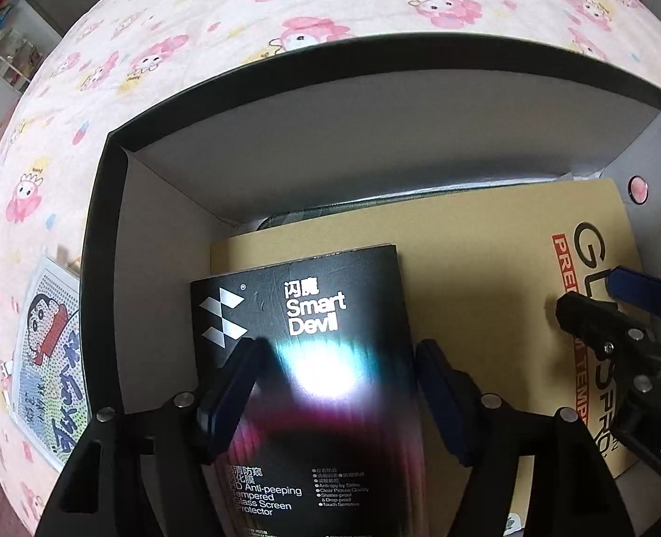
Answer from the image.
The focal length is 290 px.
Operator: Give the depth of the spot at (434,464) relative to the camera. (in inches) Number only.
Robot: 4.3
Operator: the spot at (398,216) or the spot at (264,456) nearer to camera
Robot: spot at (264,456)
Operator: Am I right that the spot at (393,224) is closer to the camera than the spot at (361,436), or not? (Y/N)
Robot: N
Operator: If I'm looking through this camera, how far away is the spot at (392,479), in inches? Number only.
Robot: 3.9
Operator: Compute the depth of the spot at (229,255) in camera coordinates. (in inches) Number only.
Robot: 6.2
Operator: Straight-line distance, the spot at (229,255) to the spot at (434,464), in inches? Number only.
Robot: 6.1
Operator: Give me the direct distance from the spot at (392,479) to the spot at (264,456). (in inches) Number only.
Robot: 2.4
